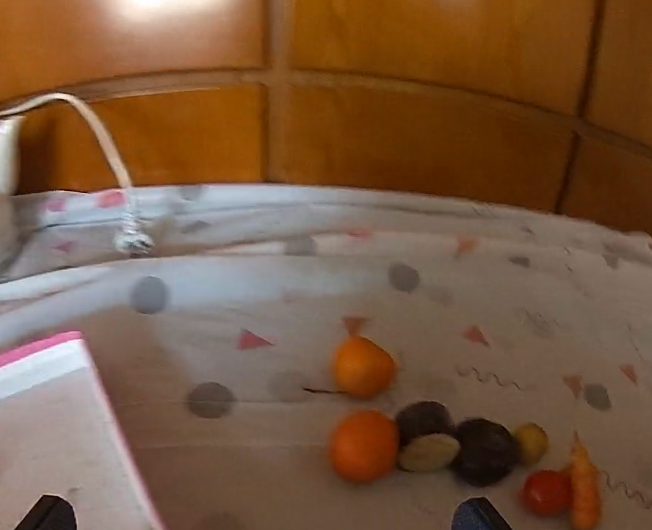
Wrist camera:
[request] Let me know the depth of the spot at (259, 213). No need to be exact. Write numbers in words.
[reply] forty-seven centimetres
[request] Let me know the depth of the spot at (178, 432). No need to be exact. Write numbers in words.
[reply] twenty-four centimetres
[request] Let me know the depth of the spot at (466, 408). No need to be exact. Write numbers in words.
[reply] twenty-nine centimetres
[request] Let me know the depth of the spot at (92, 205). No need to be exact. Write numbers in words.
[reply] forty-six centimetres
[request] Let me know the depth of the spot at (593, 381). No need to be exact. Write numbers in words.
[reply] thirty-three centimetres
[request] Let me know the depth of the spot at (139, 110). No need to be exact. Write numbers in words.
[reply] forty-five centimetres
